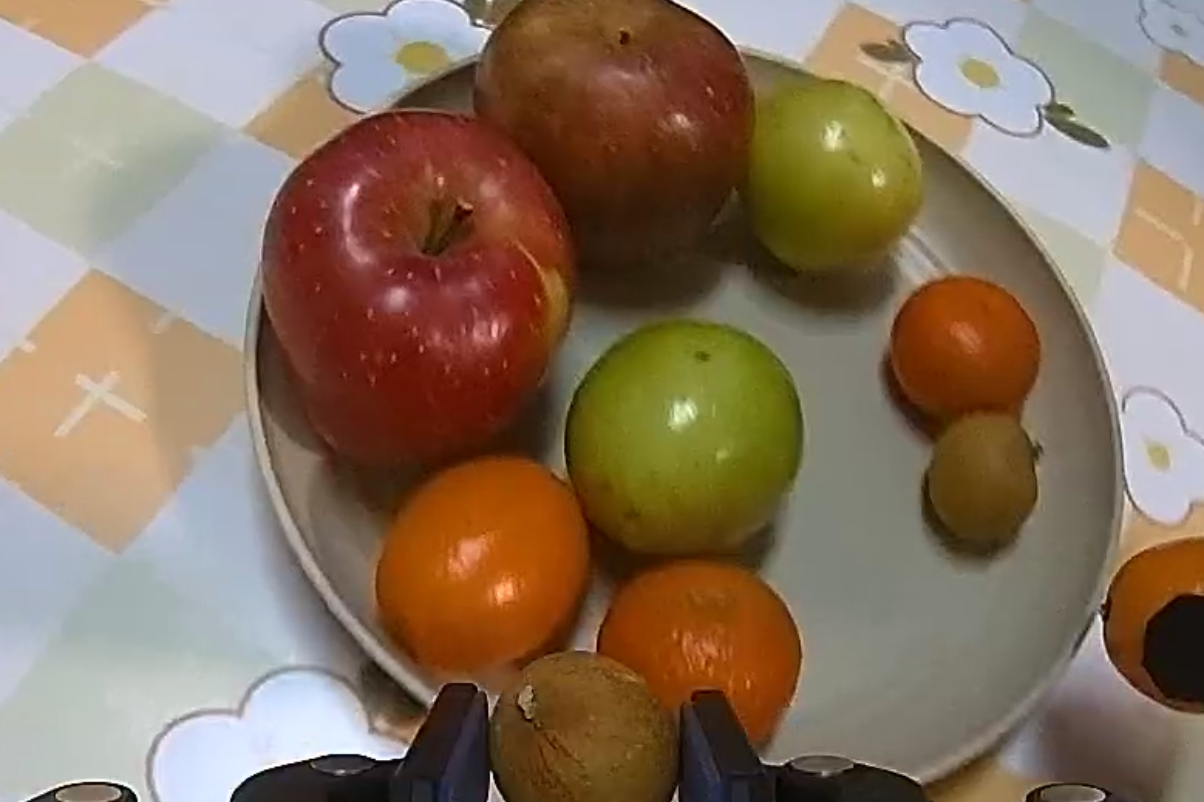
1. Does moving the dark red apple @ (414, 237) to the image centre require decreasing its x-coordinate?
no
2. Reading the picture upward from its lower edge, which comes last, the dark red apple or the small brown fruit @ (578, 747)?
the dark red apple
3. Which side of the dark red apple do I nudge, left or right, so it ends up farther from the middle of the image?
right
